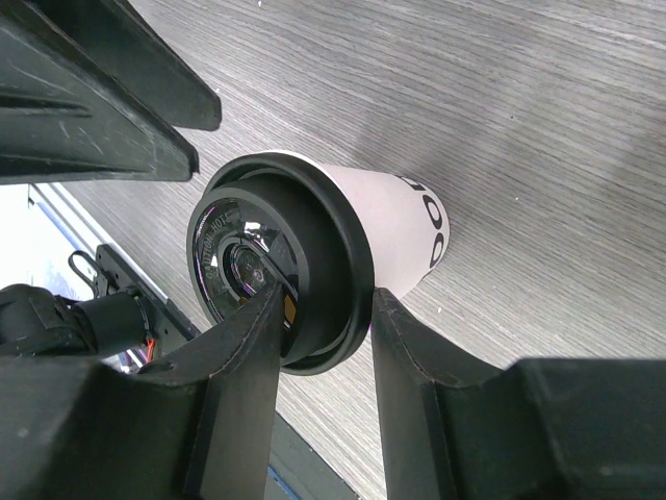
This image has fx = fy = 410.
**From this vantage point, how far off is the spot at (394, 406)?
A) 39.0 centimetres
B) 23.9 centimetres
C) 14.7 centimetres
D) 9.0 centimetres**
D)

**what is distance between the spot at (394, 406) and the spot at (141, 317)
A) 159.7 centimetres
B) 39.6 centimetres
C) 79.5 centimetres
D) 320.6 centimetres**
B)

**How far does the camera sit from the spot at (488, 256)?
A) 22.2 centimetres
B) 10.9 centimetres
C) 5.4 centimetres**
A)

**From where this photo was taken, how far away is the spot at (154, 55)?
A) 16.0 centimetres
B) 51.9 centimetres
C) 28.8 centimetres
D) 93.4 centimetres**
A)

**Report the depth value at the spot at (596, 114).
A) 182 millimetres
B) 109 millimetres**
A)

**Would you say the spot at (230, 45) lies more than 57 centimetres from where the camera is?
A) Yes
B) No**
B)

